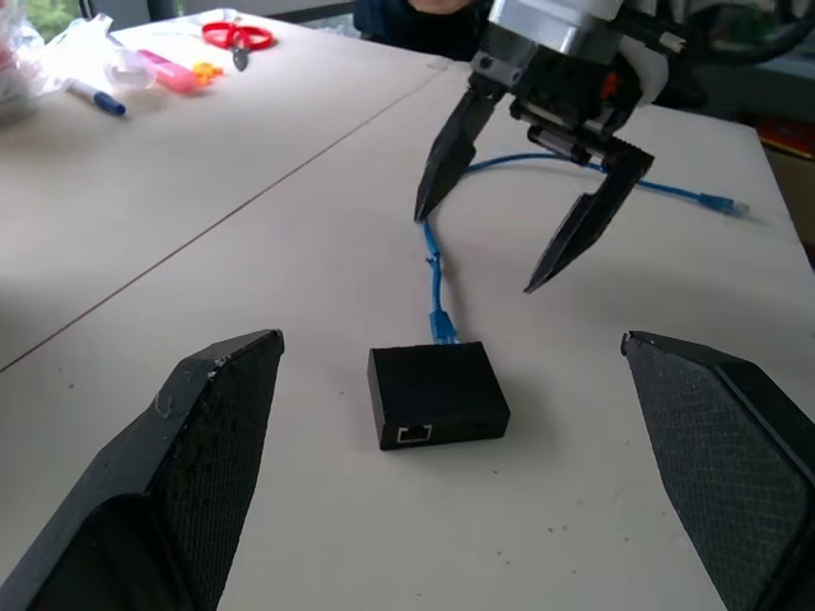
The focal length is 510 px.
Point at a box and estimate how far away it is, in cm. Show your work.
Pixel: (436, 393)
Edges: (433, 345), (444, 443)
Apparent size = sqrt((444 - 433)**2 + (443 - 345)**2) = 99 px
Physical size ~ 4.6 cm
Distance from the camera = focal length * physical size / apparent size = 510 * 4.6 / 99 = 23.7 cm
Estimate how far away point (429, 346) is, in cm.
24.1
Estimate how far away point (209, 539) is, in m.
0.068
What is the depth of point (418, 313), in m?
0.288
